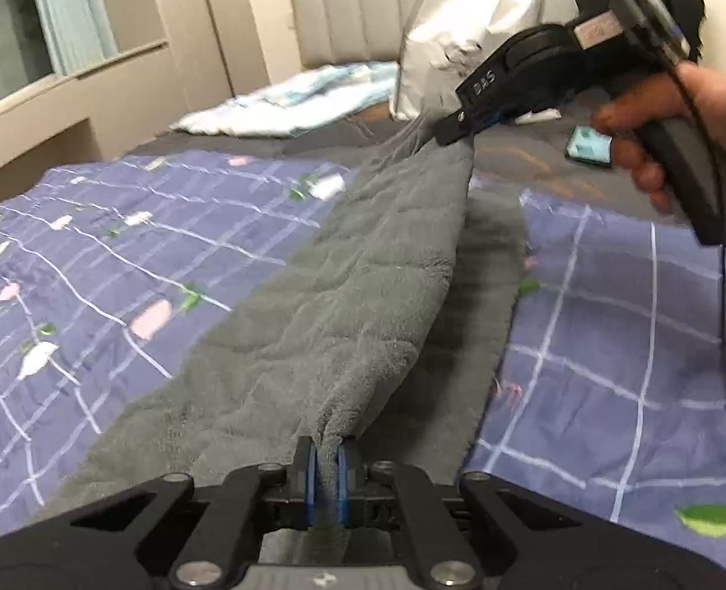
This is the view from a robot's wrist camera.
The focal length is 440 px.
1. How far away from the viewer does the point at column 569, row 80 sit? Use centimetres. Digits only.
20.1
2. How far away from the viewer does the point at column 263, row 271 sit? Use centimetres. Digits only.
35.5
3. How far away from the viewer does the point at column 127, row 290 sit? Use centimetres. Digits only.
37.8
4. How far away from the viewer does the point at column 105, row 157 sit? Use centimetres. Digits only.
146.4
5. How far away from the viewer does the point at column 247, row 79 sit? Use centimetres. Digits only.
196.4
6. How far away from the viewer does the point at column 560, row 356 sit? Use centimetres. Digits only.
23.6
